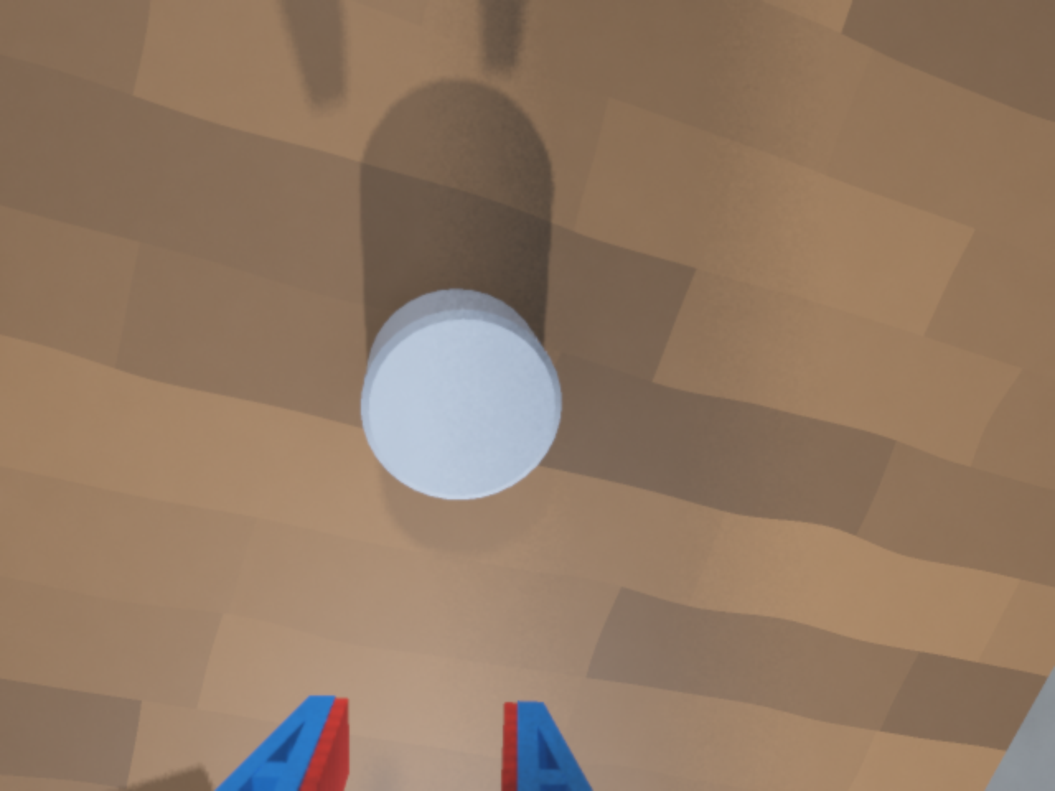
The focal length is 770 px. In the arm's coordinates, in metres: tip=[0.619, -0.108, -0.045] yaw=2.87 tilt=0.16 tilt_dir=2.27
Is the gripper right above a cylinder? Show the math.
Cylinder: at (459, 396)
Going straight down, the gripper lands at: (421, 548)
Error right in the picture ≈ 0.005 m
Error up in the picture ≈ 0.040 m
Picture right, in the arm's axes = (cos(yaw), sin(yaw)) = (cos(2.87), sin(2.87)) = (-0.963, 0.268)
Picture up, in the arm's axes = (-sin(yaw), cos(yaw)) = (-0.268, -0.963)
Move = error right × picture right + error up × picture up = 0.005 × (-0.963, 0.268) + 0.040 × (-0.268, -0.963) = (-0.016, -0.037) m
Goal = tip + move = (0.619, -0.108) + (-0.016, -0.037) = (0.603, -0.145) m
Distance to move = √((-0.016)² + (-0.037)²) = 0.040 m
Lined up (within 0.02 m)? 0.040 ≥ 0.02, so no
